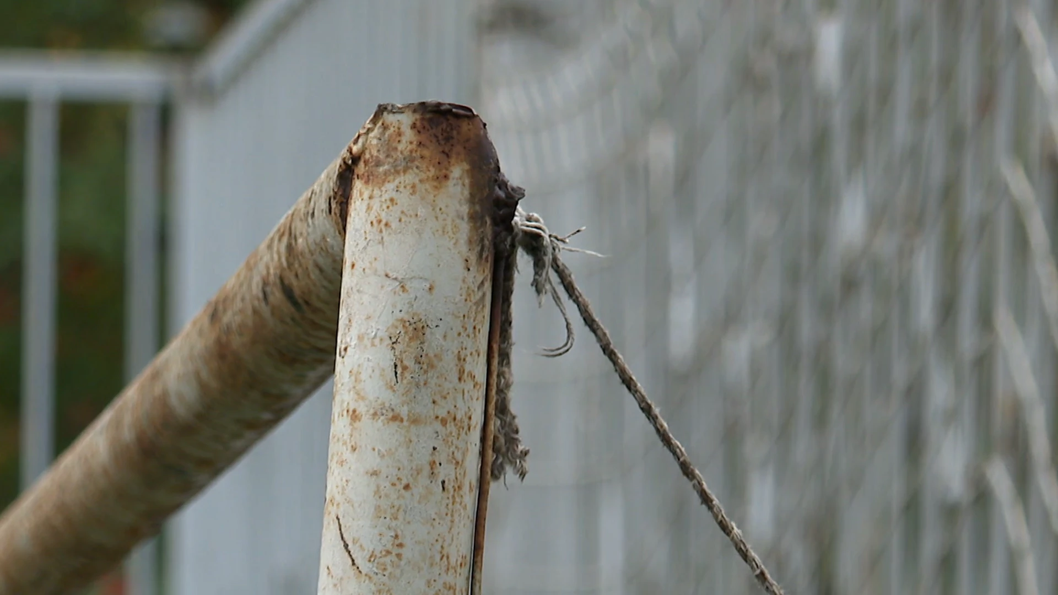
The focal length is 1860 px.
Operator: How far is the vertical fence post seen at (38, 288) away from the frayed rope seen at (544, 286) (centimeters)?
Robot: about 139 centimeters
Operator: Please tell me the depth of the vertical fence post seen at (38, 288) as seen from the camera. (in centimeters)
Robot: about 188 centimeters
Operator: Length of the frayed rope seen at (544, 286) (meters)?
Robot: about 0.09 meters
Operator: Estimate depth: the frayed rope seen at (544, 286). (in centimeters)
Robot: about 59 centimeters
